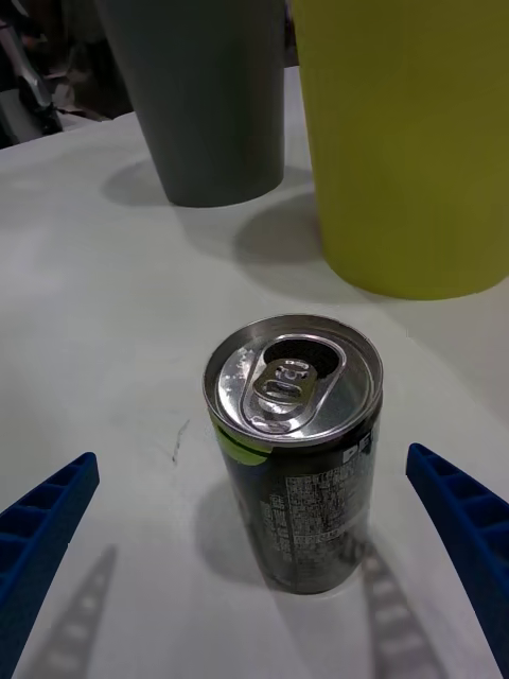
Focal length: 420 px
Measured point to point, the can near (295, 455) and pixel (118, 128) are 933 millimetres apart.
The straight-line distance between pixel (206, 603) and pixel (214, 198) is 411 millimetres.
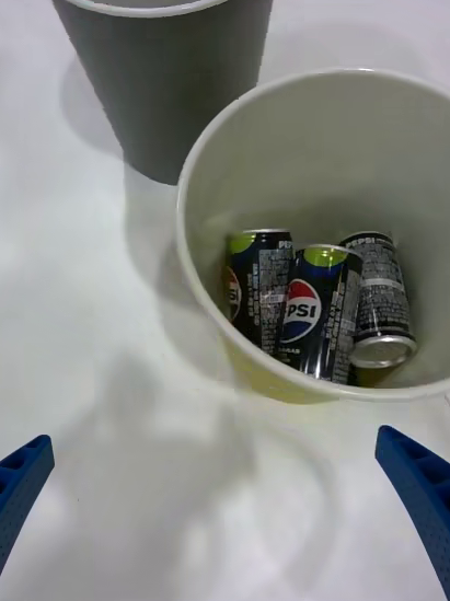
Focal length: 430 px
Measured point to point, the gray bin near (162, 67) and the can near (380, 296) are 247 millimetres apart.
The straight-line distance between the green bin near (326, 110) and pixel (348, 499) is 330 millimetres.
